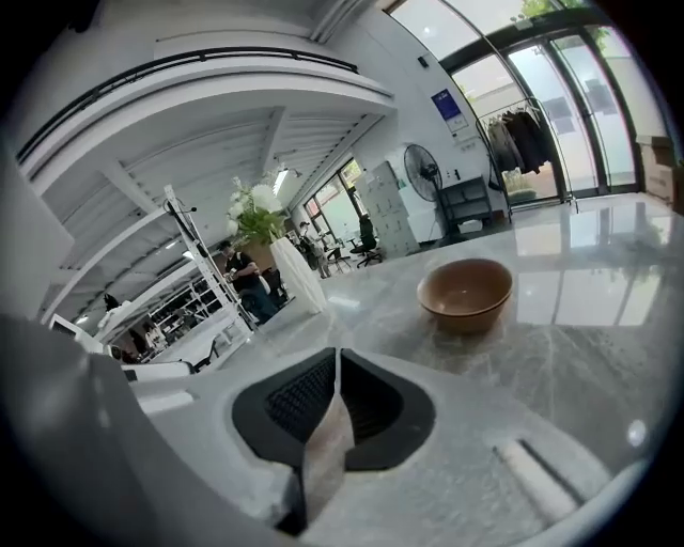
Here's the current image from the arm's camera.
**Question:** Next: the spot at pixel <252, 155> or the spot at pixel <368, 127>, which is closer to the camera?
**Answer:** The spot at pixel <252, 155>.

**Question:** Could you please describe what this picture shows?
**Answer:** A fisheye view from a gripper shows a shiny countertop in a bright, high-ceilinged workspace, with tableware and flowers nearby and people, shelving and glass doors in the background.

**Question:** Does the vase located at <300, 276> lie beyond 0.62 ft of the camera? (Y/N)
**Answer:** Y.

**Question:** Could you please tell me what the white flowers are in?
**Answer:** A tall white vase.

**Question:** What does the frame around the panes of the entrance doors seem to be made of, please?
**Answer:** It seems to be made of dark metal.

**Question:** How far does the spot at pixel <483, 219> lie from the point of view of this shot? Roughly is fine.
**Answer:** About 6 ft.

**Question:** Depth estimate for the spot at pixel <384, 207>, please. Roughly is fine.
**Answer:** About 10 ft.

